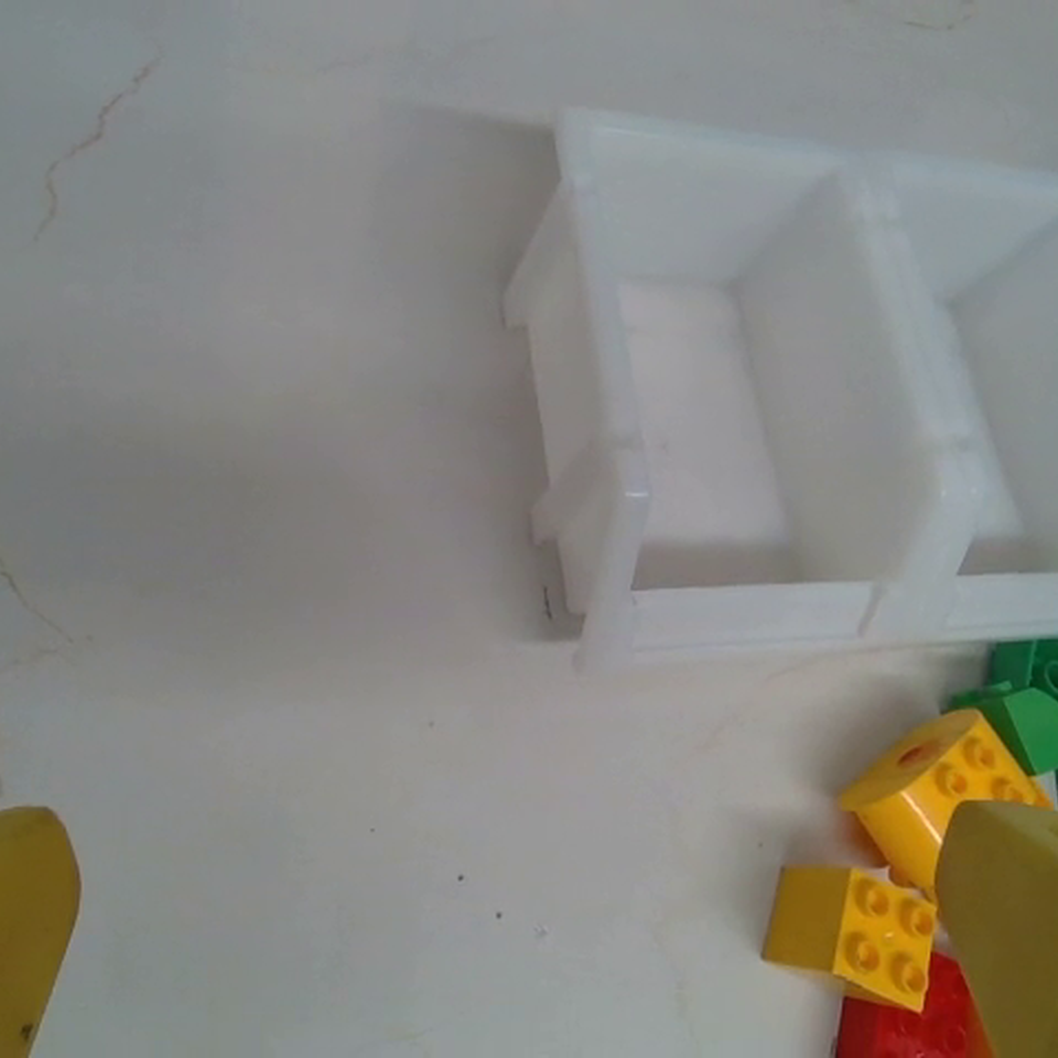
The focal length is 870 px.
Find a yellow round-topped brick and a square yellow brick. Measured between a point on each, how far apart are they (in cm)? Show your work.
Yellow round-topped brick: at (953, 761), depth: about 28.5 cm
Square yellow brick: at (845, 924), depth: about 25.6 cm
Gap in the image plane: about 6.3 cm
Depth gap = 28.5 - 25.6 = 2.9 cm
Distance = sqrt(gap in the image plane^2 + depth gap^2) = sqrt(6.3^2 + 2.9^2) = 6.9 cm
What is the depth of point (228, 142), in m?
0.340
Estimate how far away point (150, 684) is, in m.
0.263
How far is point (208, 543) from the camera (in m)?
0.283
